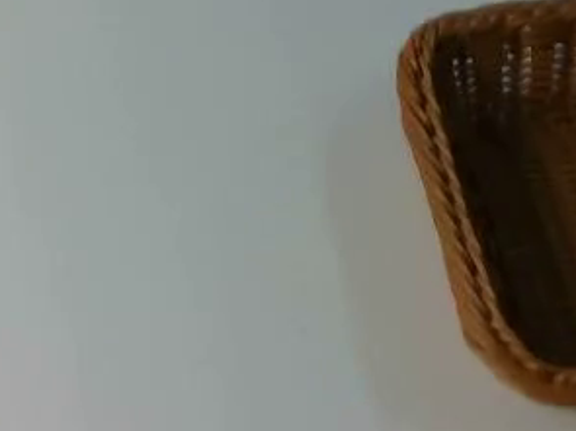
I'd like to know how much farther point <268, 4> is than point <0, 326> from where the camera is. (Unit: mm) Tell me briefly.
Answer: 105 millimeters behind.
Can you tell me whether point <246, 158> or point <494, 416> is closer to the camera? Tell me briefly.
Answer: Point <494, 416>, it seems.
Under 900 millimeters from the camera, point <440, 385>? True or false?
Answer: true
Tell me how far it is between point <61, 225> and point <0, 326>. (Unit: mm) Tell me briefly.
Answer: Roughly 59 millimeters.
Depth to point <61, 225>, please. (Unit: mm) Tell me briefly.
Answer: Around 567 millimeters.
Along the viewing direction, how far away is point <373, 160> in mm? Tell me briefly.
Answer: I'd say 584 millimeters.
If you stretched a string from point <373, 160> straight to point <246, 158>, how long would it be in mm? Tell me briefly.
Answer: Roughly 61 millimeters in a straight line.
